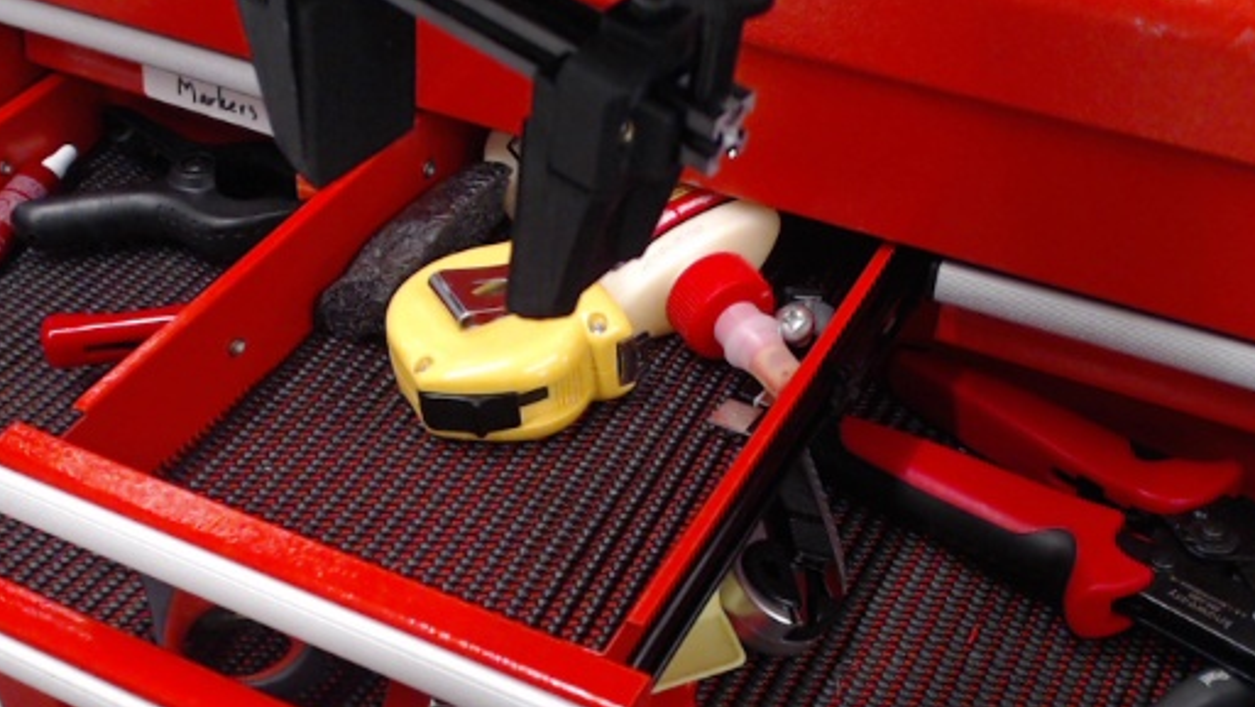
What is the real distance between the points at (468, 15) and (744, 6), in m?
0.050
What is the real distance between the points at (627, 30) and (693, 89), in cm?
1.2
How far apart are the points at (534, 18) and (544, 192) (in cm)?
2.4
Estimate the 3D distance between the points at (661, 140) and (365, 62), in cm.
7.3
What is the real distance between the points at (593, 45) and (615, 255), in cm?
4.9
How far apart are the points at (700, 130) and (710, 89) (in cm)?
0.6
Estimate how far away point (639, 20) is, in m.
0.201
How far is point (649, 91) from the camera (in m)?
0.205
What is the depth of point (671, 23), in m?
0.201
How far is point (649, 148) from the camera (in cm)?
21.1
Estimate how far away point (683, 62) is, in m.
0.208
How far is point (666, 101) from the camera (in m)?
0.204
